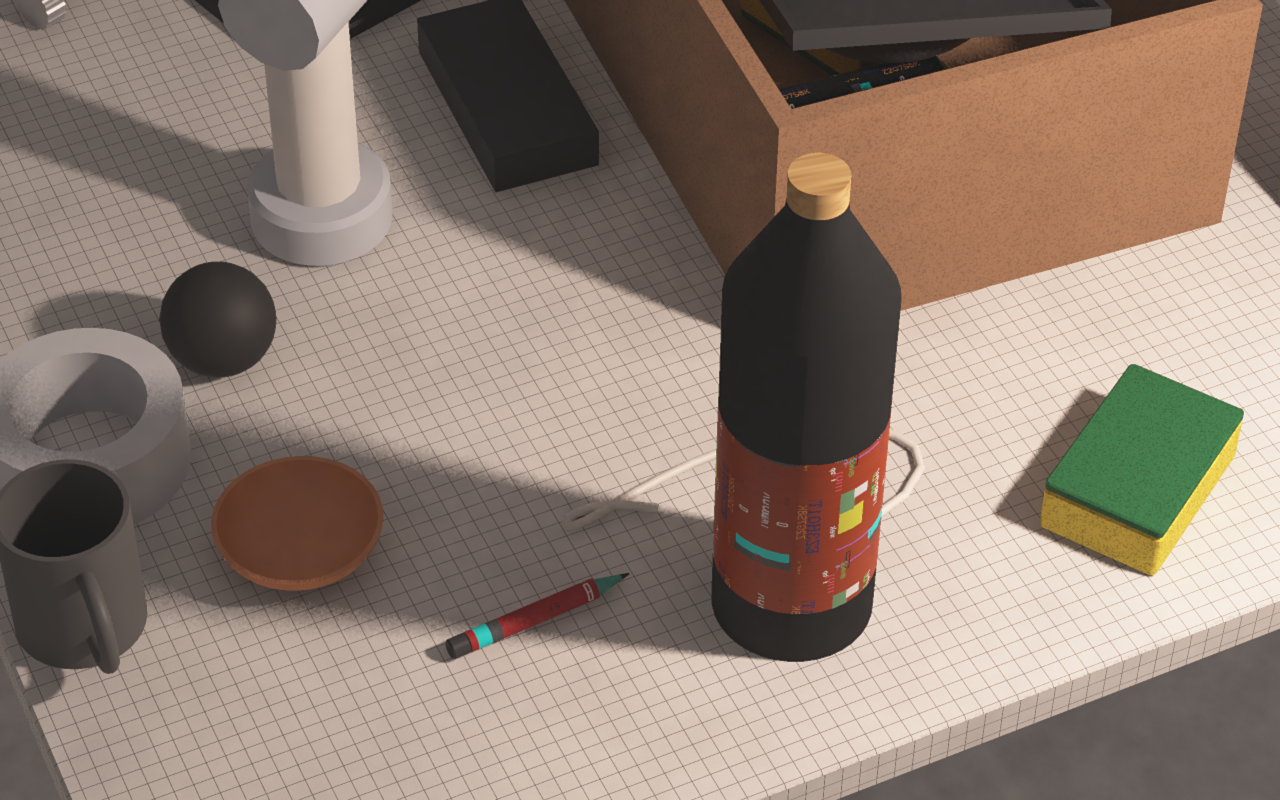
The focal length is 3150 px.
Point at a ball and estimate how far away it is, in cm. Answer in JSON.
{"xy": [218, 319], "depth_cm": 177.7}
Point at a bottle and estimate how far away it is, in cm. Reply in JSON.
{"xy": [803, 423], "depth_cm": 154.7}
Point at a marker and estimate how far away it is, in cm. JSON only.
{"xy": [529, 615], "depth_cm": 168.9}
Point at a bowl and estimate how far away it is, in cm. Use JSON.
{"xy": [297, 522], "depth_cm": 174.2}
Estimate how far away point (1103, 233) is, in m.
1.887
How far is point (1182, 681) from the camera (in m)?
2.481
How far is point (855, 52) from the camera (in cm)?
188.8
